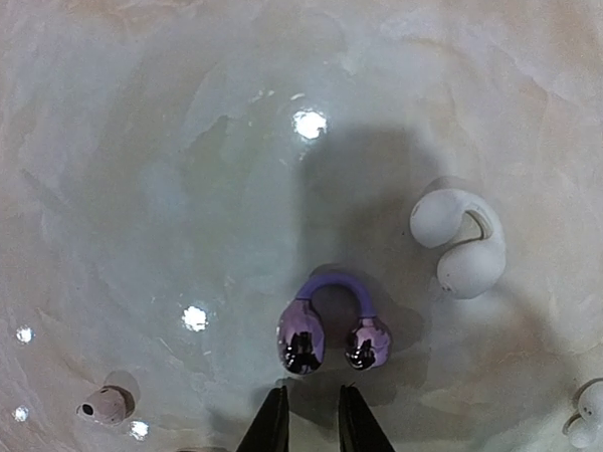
A string stretched from the surface at (358, 114) to the surface at (281, 269) would measure 4 cm.
A string stretched from the surface at (77, 166) to the surface at (185, 163) would measure 4 cm.
A string stretched from the surface at (199, 140) to the surface at (375, 440) would measure 9 cm.
Of the pair the surface at (77, 166) and the surface at (375, 440), the one farther out is the surface at (77, 166).
By my estimate, the surface at (358, 114) is 8 cm from the camera.
The camera's distance to the surface at (185, 163) comes out to 9 cm.
From where the picture was taken, the surface at (199, 140) is about 9 cm away.
Relative to the camera, the surface at (521, 211) sits at a depth of 8 cm.
